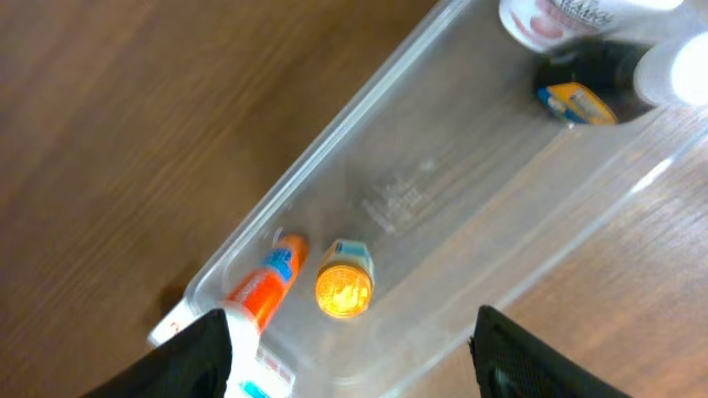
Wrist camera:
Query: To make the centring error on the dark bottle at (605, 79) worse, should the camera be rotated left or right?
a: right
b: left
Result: b
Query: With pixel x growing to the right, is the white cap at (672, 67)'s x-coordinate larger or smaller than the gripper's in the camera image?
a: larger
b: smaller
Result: a
